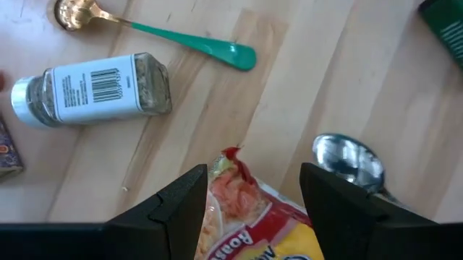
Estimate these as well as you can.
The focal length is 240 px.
which is deeper the spice jar seen at x=113, y=87 or the spoon seen at x=74, y=11
[A] the spoon
[B] the spice jar
A

What's the camera depth reading for the snack packet seen at x=256, y=227?
[A] 31 centimeters
[B] 15 centimeters
[C] 22 centimeters
B

Does a 2 centimeters opening suffice to grasp the spice jar seen at x=113, y=87 across its width?
[A] No
[B] Yes
A

